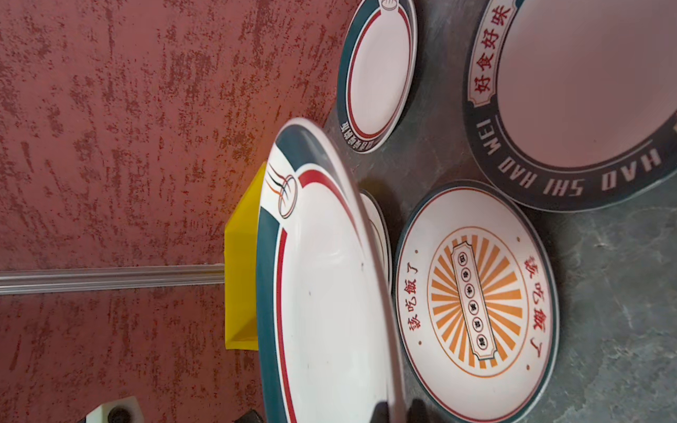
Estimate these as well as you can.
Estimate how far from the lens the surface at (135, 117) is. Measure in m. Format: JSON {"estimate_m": 0.564}
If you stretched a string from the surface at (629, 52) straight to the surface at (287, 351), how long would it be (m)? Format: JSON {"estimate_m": 0.255}
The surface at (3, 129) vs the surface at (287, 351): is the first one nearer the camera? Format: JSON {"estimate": false}
